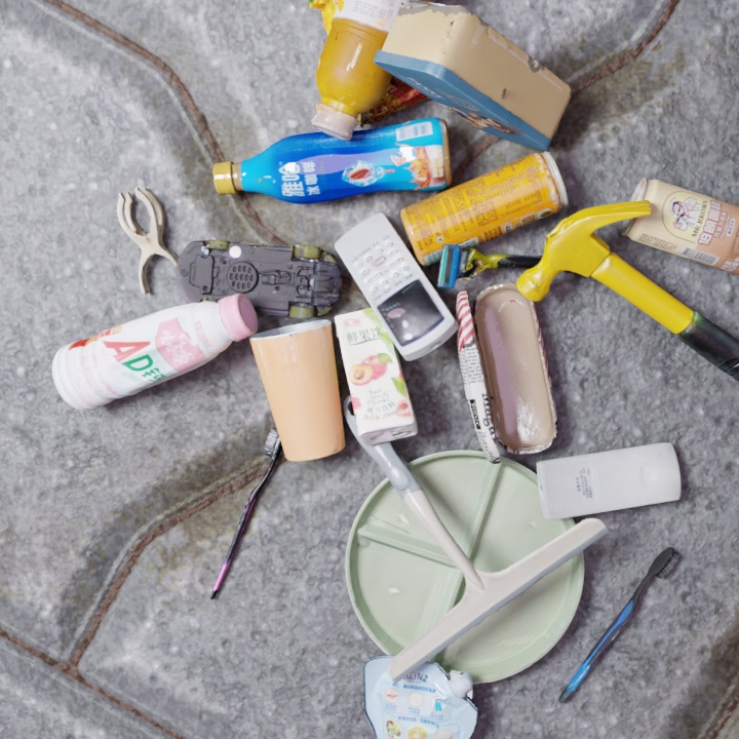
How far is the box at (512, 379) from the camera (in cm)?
86.5
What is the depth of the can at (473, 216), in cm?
86.6
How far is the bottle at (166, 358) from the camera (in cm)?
88.1
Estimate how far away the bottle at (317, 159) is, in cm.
87.0
